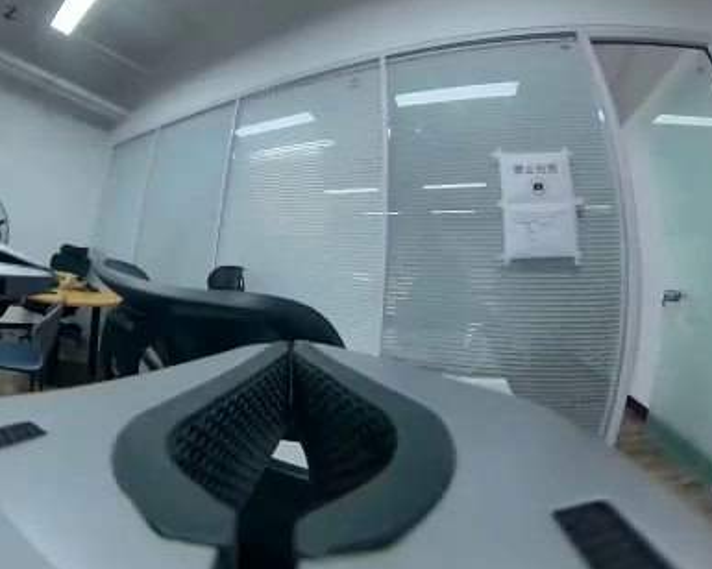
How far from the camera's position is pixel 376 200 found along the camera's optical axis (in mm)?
1311

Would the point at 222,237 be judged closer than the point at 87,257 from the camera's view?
Yes

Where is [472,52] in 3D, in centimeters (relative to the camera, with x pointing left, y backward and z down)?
(-65.6, -108.8, -110.8)

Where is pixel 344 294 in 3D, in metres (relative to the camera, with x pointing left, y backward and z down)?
(0.052, -1.380, 0.051)

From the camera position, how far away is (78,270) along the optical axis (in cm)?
197.0

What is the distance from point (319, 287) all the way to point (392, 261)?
391 millimetres

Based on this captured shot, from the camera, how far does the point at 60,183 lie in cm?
170.1

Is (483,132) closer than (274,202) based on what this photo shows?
Yes

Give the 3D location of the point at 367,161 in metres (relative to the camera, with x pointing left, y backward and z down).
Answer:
(-0.071, -1.308, -0.604)

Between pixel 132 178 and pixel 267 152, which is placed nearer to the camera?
pixel 267 152

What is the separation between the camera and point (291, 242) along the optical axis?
4.769 feet

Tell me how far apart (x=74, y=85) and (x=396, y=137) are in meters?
3.14

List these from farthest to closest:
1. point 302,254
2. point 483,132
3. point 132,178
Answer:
1. point 132,178
2. point 302,254
3. point 483,132

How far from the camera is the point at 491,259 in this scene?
1.18 metres

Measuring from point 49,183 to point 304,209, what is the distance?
2.76m

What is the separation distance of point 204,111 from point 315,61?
976 mm

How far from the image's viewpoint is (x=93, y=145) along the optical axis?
6.235ft

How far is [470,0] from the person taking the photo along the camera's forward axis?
1.03 meters

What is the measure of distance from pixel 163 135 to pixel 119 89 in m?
1.32

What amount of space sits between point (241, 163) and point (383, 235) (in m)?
1.02

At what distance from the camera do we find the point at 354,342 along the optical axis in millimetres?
1380

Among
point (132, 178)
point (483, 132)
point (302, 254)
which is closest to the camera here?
point (483, 132)

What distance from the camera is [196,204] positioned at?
64.69 inches
